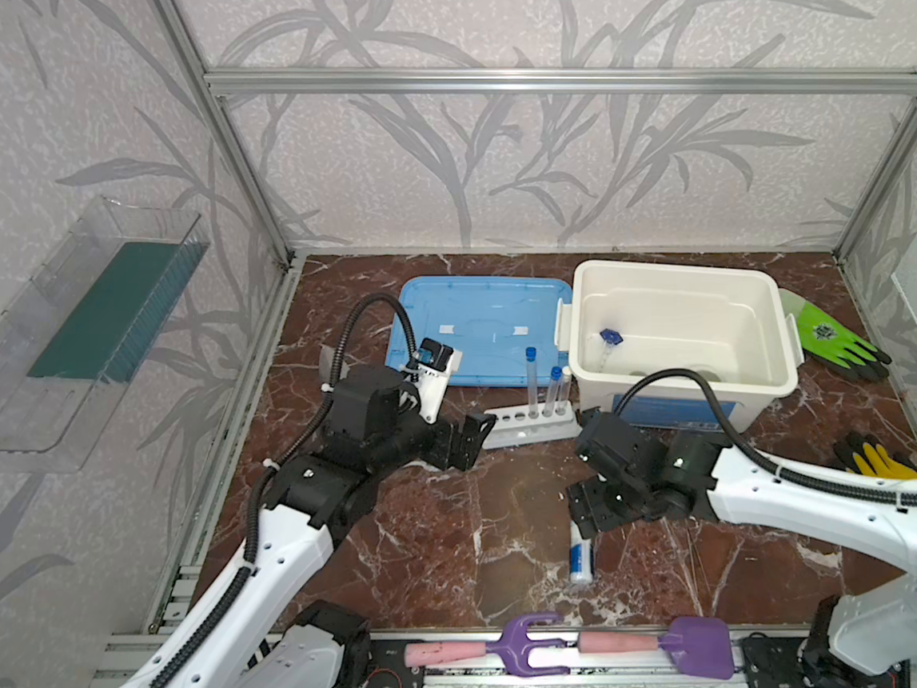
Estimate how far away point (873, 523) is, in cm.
46.5
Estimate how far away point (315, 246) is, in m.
1.28
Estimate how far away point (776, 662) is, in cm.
75.8
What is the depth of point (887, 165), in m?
1.10
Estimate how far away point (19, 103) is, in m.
0.66
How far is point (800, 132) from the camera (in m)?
1.08
